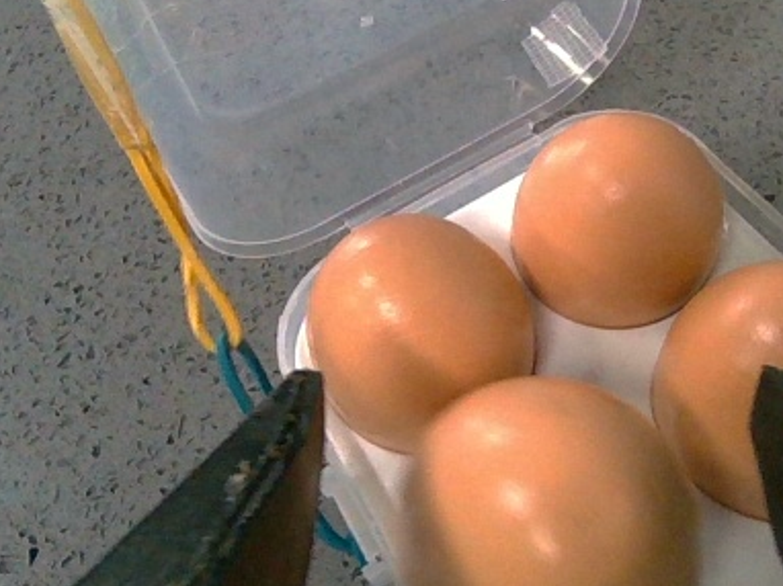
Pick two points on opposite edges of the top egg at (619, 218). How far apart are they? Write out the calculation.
Physical size ≈ 4.2 cm
Edge pixels: (540, 298), (695, 143)
Apparent size = √((695 - 540)² + (298 - 143)²) = 219 px
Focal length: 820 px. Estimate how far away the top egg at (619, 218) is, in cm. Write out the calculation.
Distance = focal length × physical size / apparent size = 820 × 4.2 / 219 = 15.7 cm
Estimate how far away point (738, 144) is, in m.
0.220
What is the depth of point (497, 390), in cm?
11.9
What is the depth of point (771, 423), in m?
0.095
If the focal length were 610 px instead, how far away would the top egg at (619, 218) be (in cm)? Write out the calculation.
Distance = focal length × physical size / apparent size = 610 × 4.2 / 219 = 11.7 cm
